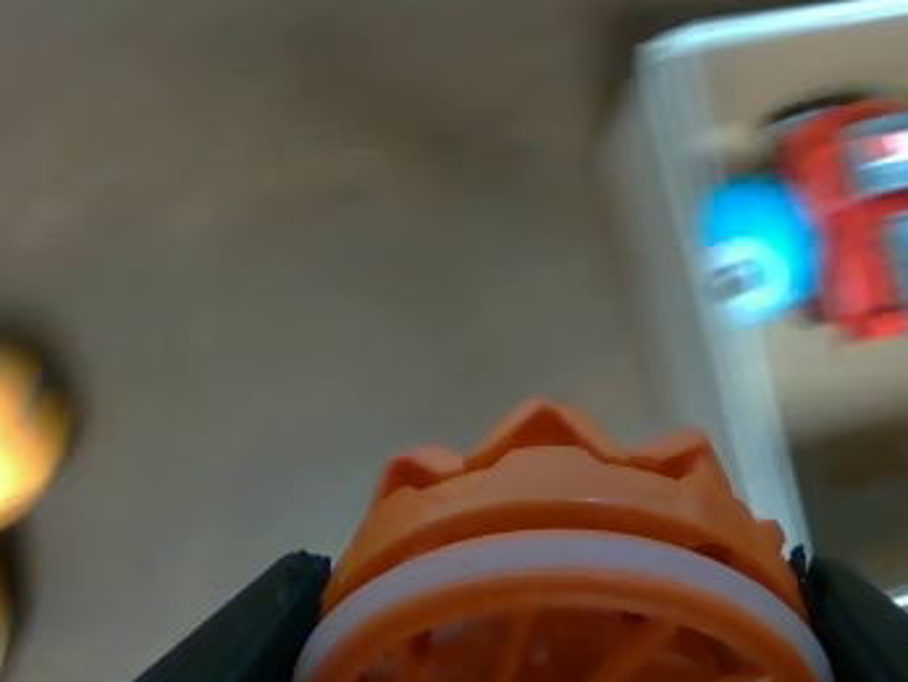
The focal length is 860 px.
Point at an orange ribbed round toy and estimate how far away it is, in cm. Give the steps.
Pixel: (565, 630)
Opposite edges: (329, 586), (796, 586)
Apparent span = 796 - 329 = 467 px
Actual span ≈ 4.2 cm
Depth = focal length · actual span / apparent span = 860 · 4.2 / 467 = 7.7 cm
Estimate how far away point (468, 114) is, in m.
0.367
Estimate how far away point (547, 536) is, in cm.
7.1
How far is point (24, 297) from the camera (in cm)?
33.4
